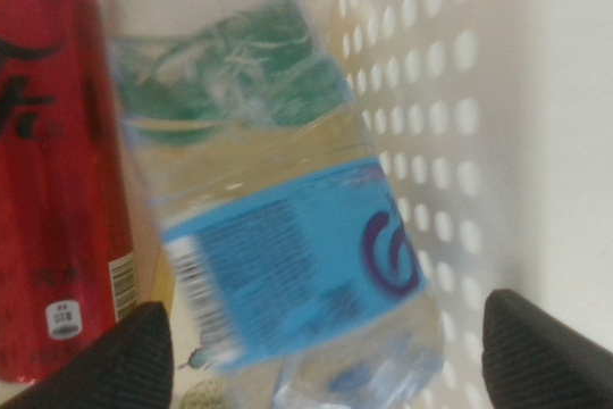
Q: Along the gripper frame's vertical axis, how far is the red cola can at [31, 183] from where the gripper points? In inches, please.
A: Up by 0.8 inches
